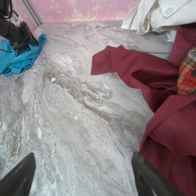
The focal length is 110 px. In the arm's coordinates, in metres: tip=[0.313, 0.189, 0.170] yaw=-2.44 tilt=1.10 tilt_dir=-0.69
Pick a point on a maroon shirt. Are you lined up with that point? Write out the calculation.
Maroon shirt: pixel (179, 126)
Going straight down, the gripper lands at: (107, 168)
Error right in the image: about 0.117 m
Error up in the image: about 0.041 m
Image right, in the arm's axes = (cos(yaw), sin(yaw)) = (cos(-2.44), sin(-2.44)) = (-0.764, -0.645)
Image up, in the arm's axes = (-sin(yaw), cos(yaw)) = (0.645, -0.764)
Move = error right * image right + error up * image up = 0.117 * (-0.764, -0.645) + 0.041 * (0.645, -0.764) = (-0.063, -0.107) m
Target = tip + move = (0.313, 0.189) + (-0.063, -0.107) = (0.250, 0.082) m
Length of the move = sqrt((-0.063)^2 + (-0.107)^2) = 0.124 m
Lined up (within 0.02 m)? 0.124 >= 0.02, so no
